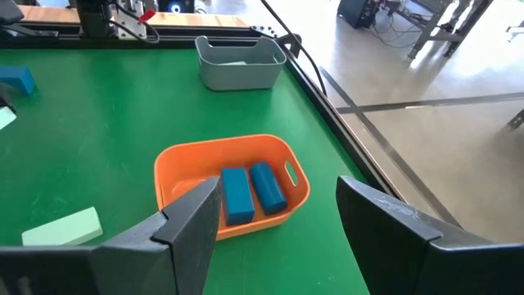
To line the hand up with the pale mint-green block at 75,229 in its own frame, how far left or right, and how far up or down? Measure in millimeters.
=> It's 190 mm left and 110 mm down.
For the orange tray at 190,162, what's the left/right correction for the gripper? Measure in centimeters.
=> Around 9 cm left.
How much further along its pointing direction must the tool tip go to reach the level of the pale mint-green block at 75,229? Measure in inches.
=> Looks like 5 in.
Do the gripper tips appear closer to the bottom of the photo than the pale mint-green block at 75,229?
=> No.
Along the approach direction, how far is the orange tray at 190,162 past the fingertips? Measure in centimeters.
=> 19 cm more.
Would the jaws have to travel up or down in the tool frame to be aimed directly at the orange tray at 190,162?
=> Go down.
